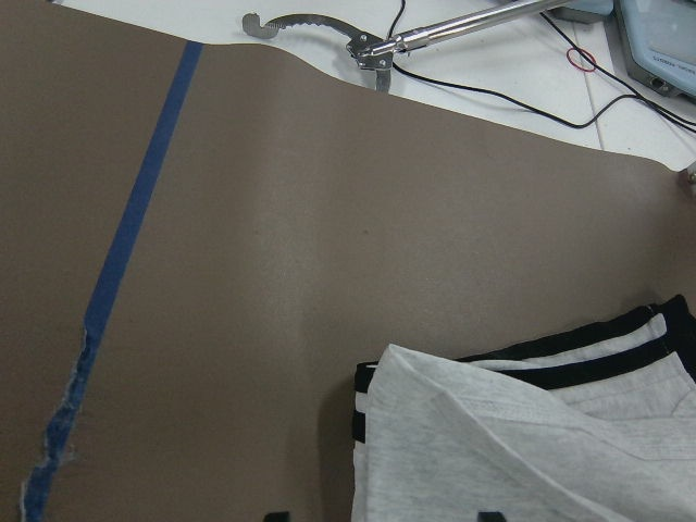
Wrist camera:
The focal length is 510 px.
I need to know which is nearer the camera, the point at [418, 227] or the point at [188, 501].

point at [188, 501]

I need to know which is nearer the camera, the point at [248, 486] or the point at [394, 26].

point at [248, 486]

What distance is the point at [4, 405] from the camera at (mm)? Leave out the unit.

203

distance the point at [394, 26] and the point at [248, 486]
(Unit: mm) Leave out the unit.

511

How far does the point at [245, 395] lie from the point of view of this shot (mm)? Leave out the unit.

229

